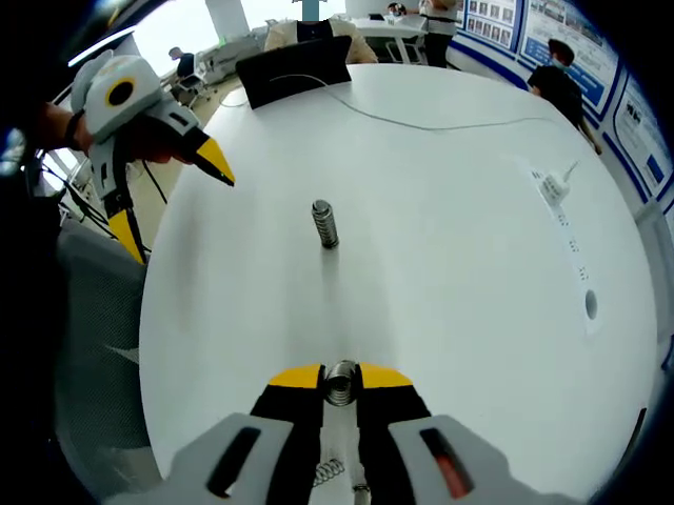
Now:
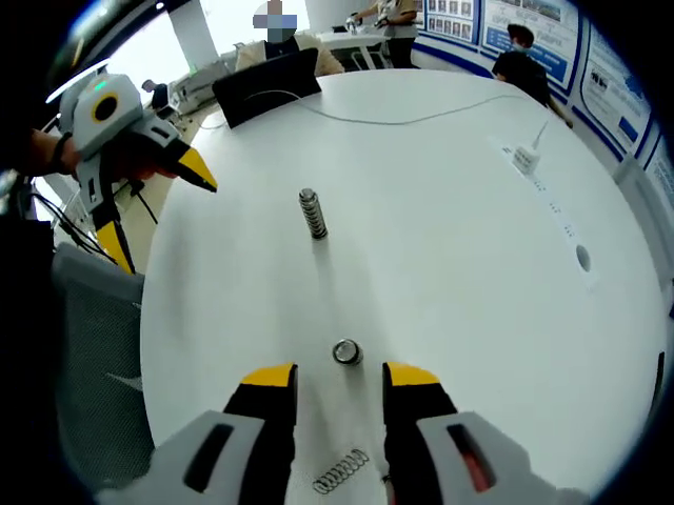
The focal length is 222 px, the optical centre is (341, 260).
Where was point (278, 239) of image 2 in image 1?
[290, 241]
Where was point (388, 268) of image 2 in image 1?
[396, 289]
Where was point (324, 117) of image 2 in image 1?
[351, 110]
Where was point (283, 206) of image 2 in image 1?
[298, 205]
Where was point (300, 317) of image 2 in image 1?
[304, 326]
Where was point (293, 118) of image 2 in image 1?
[318, 106]
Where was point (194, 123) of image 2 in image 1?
[218, 95]
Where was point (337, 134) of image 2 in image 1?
[363, 131]
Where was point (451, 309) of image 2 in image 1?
[450, 339]
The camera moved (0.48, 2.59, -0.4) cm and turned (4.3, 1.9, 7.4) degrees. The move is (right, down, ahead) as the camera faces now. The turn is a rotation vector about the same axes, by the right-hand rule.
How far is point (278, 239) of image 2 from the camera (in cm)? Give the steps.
In image 1: (290, 241)
Lens distortion: small
Without the rotation = (290, 241) rotated by (-4.3, -1.9, -7.4) degrees = (281, 265)
Shift in y = 265 − 239 = 26 px
Pixels from centre = 265 − 260 = 5 px
Depth = (focal length × move down − pixels from centre × move ahead) / shift = (222 × 2.59 − 5 × (-0.4)) / 26 = (574.98 − (-2)) / 26 = 576.98 / 26 = 22.2 cm
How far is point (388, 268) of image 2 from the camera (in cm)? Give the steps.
In image 1: (396, 289)
Lens distortion: small
Without the rotation = (396, 289) rotated by (-4.3, -1.9, -7.4) degrees = (393, 299)
Shift in y = 299 − 268 = 31 px
Pixels from centre = 299 − 260 = 39 px
Depth = (focal length × move down − pixels from centre × move ahead) / shift = (222 × 2.59 − 39 × (-0.4)) / 31 = (574.98 − (-15.6)) / 31 = 590.58 / 31 = 19.1 cm
